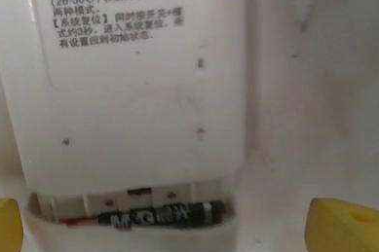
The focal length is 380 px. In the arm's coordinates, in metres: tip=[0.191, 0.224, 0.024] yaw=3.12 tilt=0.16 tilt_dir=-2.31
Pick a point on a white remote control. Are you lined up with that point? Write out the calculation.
White remote control: pixel (133, 30)
Spot straight below the gripper: (163, 213)
Gap right in the picture: about -0.006 m
Gap up in the picture: about 0.047 m
Picture right, in the arm's axes = (cos(yaw), sin(yaw)) = (cos(3.12), sin(3.12)) = (-1.000, 0.022)
Picture up, in the arm's axes = (-sin(yaw), cos(yaw)) = (-0.022, -1.000)
Move = gap right * picture right + gap up * picture up = -0.006 * (-1.000, 0.022) + 0.047 * (-0.022, -1.000) = (0.005, -0.047) m
Target = tip + move = (0.191, 0.224) + (0.005, -0.047) = (0.196, 0.177) m
Distance to move = sqrt(0.005^2 + (-0.047)^2) = 0.047 m
Lined up (within 0.02 m)? 0.047 >= 0.02, so no
